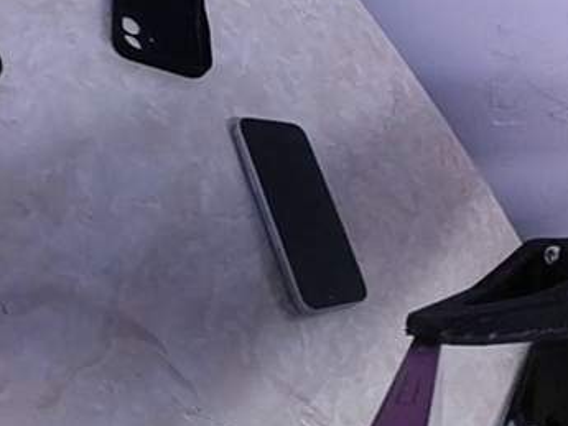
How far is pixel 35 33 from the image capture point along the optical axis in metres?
0.327

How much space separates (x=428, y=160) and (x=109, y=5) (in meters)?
0.355

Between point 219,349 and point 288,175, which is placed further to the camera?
point 288,175

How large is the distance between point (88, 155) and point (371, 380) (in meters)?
0.238

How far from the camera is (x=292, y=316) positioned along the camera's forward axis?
1.206 feet

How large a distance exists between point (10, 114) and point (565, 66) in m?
0.611

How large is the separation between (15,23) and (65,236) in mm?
143

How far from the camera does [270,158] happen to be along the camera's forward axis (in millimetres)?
410

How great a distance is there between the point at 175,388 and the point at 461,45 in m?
0.580

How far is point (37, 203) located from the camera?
28.3 cm

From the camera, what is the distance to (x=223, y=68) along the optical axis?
431 millimetres

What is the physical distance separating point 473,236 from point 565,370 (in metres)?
0.420

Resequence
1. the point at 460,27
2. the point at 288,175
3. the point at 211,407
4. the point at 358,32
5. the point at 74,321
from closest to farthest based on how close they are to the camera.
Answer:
the point at 74,321 → the point at 211,407 → the point at 288,175 → the point at 358,32 → the point at 460,27

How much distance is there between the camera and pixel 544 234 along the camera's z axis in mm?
732

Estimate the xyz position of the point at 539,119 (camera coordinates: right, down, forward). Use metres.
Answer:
(0.321, -0.118, 0.679)

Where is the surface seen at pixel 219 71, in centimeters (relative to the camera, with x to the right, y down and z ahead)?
(-4.8, -10.7, 42.8)

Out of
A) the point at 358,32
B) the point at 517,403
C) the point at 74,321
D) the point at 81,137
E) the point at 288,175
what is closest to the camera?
the point at 74,321

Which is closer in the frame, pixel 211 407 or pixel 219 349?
pixel 211 407

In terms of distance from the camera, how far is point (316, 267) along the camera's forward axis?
0.390m

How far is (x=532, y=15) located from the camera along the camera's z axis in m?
0.633

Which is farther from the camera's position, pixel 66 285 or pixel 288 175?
pixel 288 175

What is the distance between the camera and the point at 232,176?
388mm

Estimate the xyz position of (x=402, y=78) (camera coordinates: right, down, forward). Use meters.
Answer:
(0.134, -0.152, 0.637)
